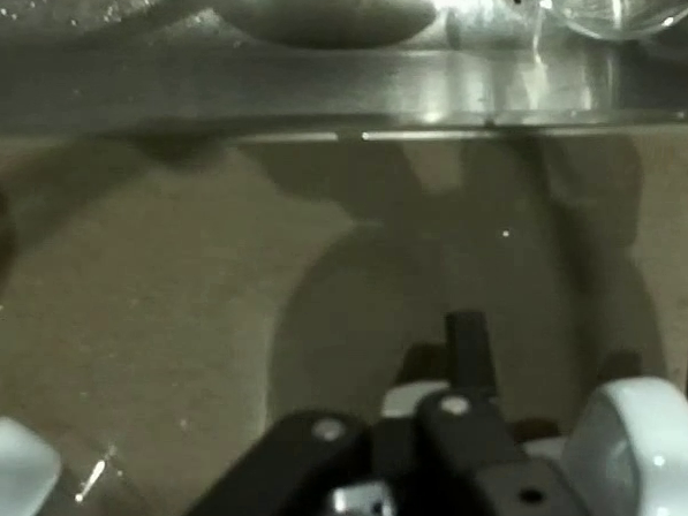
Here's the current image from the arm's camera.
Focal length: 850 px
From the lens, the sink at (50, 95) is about 33 centimetres away.
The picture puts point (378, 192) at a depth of 18 centimetres.
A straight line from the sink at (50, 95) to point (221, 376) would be 18 centimetres long.
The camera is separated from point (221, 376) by 19 centimetres.
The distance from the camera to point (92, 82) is 33 centimetres.
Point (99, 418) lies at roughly 19 centimetres from the camera.
